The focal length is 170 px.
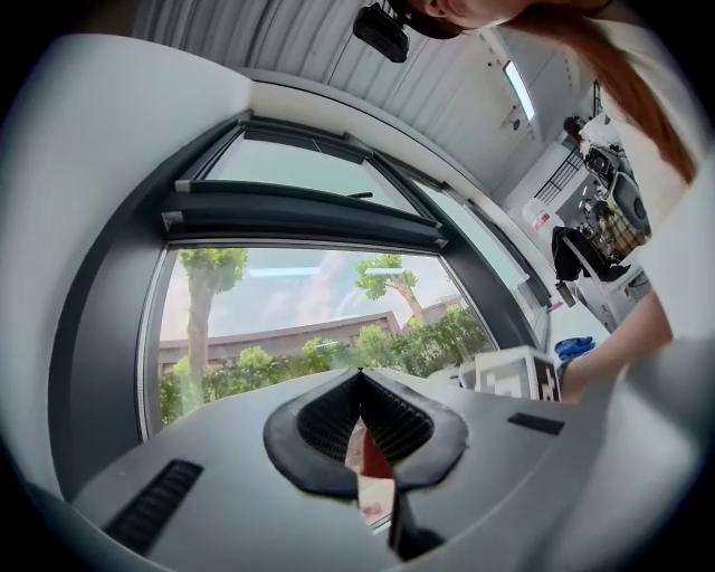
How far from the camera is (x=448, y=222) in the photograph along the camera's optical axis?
63.4cm

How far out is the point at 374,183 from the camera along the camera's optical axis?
89.3 centimetres

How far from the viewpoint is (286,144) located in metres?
0.755

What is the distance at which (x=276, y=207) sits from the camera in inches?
12.33

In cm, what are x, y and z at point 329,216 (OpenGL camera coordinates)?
(-6.9, 16.1, -37.2)

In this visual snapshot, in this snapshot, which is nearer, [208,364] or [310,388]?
[310,388]

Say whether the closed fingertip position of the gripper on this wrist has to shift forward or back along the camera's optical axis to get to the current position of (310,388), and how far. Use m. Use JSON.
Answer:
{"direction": "back", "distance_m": 0.031}

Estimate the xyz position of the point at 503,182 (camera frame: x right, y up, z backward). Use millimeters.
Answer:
(3225, 2303, -2736)

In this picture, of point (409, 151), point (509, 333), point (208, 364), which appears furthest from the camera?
point (409, 151)

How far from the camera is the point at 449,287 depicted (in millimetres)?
639

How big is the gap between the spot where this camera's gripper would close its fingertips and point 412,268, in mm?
526

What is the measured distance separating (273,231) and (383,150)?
1945 millimetres

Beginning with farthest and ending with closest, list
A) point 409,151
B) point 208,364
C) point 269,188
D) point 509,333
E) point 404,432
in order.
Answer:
point 409,151, point 509,333, point 269,188, point 208,364, point 404,432

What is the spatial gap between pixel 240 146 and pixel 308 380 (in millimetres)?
1041

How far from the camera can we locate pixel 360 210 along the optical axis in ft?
1.446

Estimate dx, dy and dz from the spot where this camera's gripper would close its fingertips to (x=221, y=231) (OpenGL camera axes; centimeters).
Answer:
(-29.6, 16.6, -17.9)

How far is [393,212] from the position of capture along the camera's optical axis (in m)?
0.505

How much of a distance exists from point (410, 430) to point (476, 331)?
0.640 meters

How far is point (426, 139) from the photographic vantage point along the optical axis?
1.646 m

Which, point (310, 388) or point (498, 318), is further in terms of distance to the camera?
point (498, 318)

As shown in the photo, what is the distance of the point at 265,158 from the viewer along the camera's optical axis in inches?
23.57

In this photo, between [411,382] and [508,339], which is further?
[508,339]

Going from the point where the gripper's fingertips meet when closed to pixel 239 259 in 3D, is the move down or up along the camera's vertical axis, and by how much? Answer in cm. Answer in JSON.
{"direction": "up", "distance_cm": 11.2}

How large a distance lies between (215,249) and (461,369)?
0.509 meters

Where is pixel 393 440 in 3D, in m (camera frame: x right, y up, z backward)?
(0.019, -0.084, -0.071)

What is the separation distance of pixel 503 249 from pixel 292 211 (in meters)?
2.299

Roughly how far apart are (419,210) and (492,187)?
3.923m
